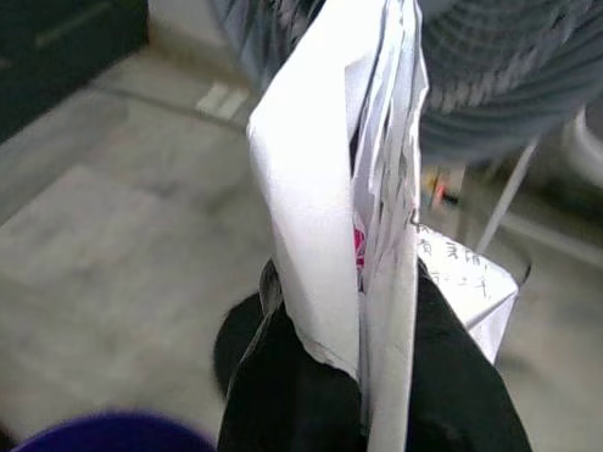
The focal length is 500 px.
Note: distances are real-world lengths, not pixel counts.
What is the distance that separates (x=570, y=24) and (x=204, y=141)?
35.84 inches

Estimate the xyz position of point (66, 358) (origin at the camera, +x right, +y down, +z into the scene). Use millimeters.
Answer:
(-380, 215, 797)

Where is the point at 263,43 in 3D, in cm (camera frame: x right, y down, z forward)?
(-2.4, -11.5, 31.6)

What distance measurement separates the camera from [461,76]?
292 mm

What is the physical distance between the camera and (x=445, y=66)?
0.952 feet

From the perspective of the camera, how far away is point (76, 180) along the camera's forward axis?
3.211 feet

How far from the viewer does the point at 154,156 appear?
104.8 centimetres

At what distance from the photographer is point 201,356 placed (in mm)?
805

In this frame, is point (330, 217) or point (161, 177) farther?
point (161, 177)

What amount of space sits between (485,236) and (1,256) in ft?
2.763

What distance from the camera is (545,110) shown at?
0.945 ft

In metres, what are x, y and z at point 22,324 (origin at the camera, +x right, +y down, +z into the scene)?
(-0.462, 0.164, 0.818)

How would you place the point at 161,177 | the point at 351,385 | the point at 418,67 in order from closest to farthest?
the point at 351,385, the point at 418,67, the point at 161,177

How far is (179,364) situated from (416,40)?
78.2 cm

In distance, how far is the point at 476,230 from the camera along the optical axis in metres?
1.020

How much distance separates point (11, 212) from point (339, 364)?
3.328 feet

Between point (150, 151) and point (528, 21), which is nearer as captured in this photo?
point (528, 21)

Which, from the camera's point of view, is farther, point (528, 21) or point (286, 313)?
point (528, 21)

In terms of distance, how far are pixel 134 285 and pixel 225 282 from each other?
0.156 meters

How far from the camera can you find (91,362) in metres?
0.794

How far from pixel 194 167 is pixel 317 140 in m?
1.012

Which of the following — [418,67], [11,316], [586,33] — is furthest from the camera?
[11,316]

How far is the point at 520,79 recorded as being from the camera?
0.284m
